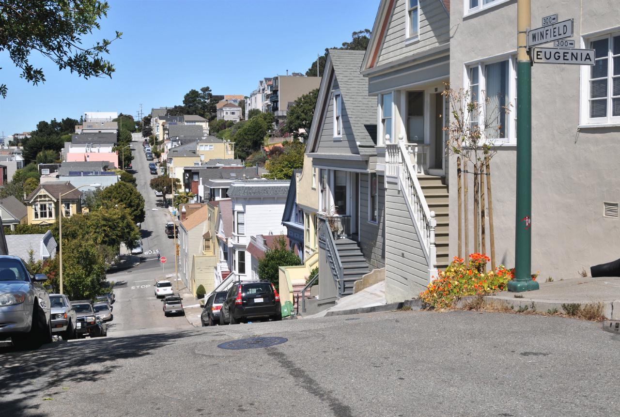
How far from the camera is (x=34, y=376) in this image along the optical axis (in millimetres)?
7984

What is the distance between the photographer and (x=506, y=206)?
1330 centimetres

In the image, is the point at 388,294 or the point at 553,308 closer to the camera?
the point at 553,308

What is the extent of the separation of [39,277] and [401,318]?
648 cm

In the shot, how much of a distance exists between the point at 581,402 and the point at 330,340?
13.0ft

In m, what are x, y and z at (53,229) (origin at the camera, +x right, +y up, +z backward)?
(-28.02, -2.28, -74.06)

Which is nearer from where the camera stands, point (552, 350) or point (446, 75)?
point (552, 350)

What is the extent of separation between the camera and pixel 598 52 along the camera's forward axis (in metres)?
11.0

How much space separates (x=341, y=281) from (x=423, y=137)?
18.8 ft

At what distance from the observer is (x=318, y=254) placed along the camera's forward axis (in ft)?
85.4

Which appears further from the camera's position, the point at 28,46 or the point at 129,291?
the point at 129,291

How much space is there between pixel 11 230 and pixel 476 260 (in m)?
73.4

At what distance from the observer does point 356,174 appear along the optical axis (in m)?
24.4

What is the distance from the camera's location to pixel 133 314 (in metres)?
47.9

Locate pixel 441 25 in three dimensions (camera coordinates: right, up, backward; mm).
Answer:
(3283, 4570, -16922)

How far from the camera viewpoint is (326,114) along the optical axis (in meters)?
25.9

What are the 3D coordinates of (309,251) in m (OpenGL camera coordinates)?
(-0.03, -1.99, -31.66)

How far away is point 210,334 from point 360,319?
101 inches

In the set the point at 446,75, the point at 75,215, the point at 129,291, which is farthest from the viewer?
the point at 75,215

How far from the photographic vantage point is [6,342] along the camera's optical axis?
43.9 ft

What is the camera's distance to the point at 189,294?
59.4 m

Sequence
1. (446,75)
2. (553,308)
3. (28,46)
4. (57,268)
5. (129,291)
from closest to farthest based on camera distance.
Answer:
1. (553,308)
2. (28,46)
3. (446,75)
4. (57,268)
5. (129,291)

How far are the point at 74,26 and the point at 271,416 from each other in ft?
26.6
